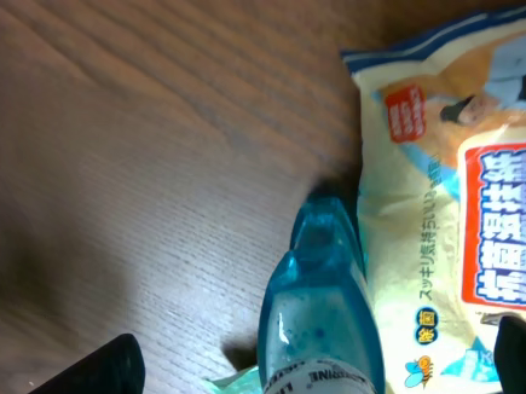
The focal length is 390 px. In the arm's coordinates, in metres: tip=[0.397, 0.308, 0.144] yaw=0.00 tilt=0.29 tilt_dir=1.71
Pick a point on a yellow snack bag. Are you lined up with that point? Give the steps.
Yellow snack bag: pixel (475, 90)
Where the gripper would land: (308, 335)
Error right in the image ≈ 0.069 m
Error up in the image ≈ 0.078 m
Image right, in the arm's axes = (cos(yaw), sin(yaw)) = (cos(0.00), sin(0.00)) = (1.000, 0.000)
Image up, in the arm's axes = (-sin(yaw), cos(yaw)) = (0.000, 1.000)
Move = error right × image right + error up × image up = 0.069 × (1.000, 0.000) + 0.078 × (0.000, 1.000) = (0.069, 0.078) m
Goal = tip + move = (0.397, 0.308) + (0.069, 0.078) = (0.466, 0.386) m
Length of the move = √(0.069² + 0.078²) = 0.104 m
Lined up (within 0.02 m)? 0.104 ≥ 0.02, so no
